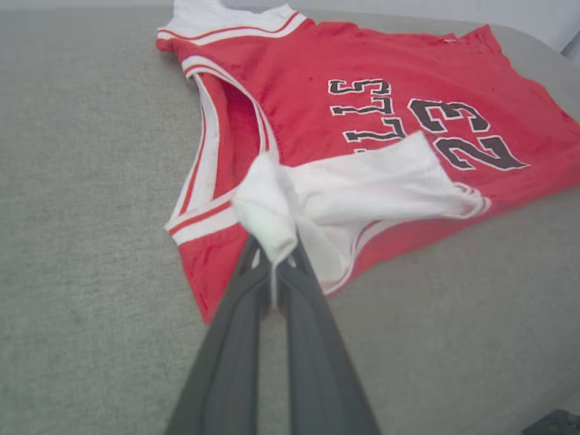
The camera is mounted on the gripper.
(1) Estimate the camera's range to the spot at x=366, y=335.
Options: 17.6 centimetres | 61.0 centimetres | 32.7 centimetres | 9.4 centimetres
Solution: 17.6 centimetres
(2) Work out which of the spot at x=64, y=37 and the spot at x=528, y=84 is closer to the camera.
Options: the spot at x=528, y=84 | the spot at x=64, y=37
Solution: the spot at x=64, y=37
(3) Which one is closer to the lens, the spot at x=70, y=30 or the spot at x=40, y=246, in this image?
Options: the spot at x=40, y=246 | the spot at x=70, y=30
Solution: the spot at x=40, y=246
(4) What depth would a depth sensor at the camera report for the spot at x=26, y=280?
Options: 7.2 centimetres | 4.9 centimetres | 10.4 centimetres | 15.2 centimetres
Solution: 15.2 centimetres
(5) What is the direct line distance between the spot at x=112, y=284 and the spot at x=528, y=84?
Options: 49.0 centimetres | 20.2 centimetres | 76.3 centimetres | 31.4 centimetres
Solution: 49.0 centimetres
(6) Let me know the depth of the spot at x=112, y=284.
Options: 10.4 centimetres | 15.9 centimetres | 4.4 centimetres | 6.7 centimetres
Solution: 15.9 centimetres
